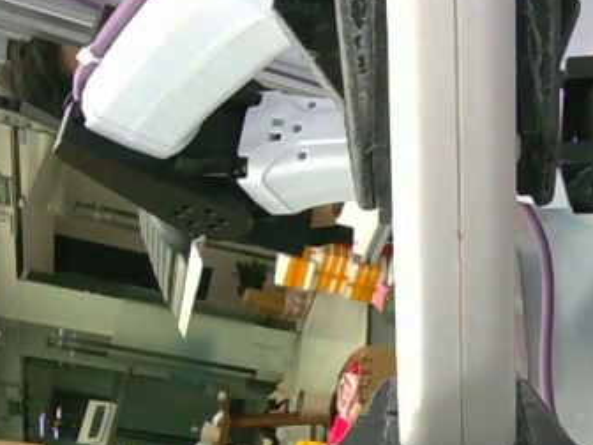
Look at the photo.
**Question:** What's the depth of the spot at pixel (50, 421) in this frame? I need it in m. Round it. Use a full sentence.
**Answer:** The camera is separated from the spot at pixel (50, 421) by 4.82 meters.

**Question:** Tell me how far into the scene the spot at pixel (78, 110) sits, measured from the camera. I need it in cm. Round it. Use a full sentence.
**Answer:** From the lens, the spot at pixel (78, 110) is about 44 centimeters away.

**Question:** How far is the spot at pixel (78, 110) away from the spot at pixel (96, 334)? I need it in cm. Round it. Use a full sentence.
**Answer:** Measured point to point, the spot at pixel (78, 110) and the spot at pixel (96, 334) are 478 centimeters apart.

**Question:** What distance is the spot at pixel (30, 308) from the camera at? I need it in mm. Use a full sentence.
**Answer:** From where the picture was taken, the spot at pixel (30, 308) is about 4991 millimeters away.

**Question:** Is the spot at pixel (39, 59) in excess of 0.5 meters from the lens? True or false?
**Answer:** true

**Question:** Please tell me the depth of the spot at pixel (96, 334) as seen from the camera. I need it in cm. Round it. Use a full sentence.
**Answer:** The range from the camera to the spot at pixel (96, 334) is 504 centimeters.

